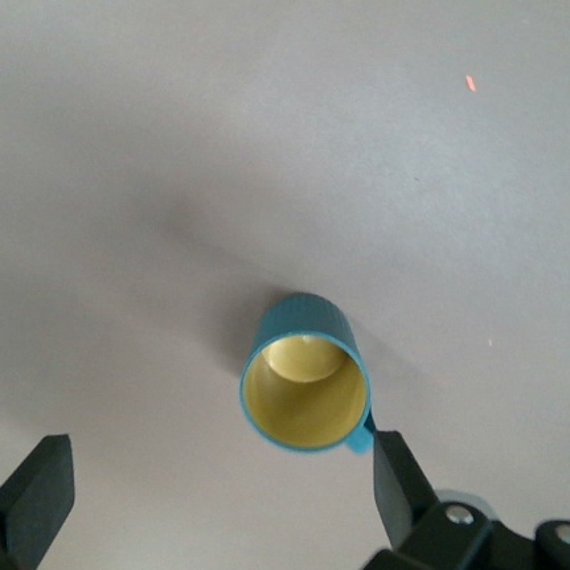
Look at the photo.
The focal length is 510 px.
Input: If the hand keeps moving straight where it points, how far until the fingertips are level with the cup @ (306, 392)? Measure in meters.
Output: 0.213 meters
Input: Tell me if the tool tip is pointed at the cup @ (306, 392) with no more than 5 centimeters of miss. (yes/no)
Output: no
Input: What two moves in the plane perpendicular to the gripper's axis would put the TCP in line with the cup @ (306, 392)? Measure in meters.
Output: right: 0.050 meters / down: 0.069 meters
